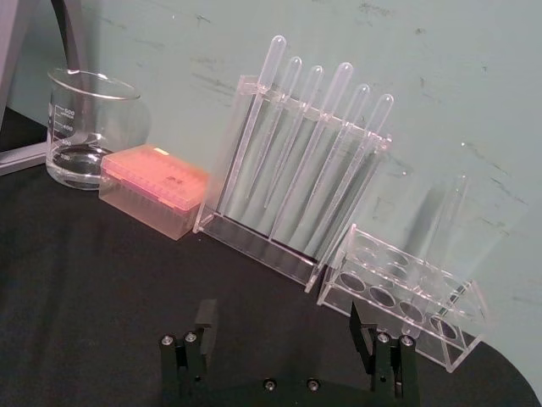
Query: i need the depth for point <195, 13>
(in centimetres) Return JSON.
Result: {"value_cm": 37.7}
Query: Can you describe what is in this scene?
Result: Clear plastic racks, one with several upside-down glass test tubes, stand on a black surface in front of a pale wall. To their left are a pinkish-orange lidded box and a glass beaker. Two dark gripper fingers are visible at the bottom of the view.
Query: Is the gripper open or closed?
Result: The gripper is open.
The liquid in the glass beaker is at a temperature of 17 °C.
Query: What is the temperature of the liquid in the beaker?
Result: 17 °C
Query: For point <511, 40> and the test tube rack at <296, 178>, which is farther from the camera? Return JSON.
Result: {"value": "test tube rack at <296, 178>"}
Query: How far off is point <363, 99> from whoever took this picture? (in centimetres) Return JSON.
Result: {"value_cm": 35.5}
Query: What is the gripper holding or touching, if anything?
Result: Nothing
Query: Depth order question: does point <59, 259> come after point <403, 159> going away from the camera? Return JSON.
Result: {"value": false}
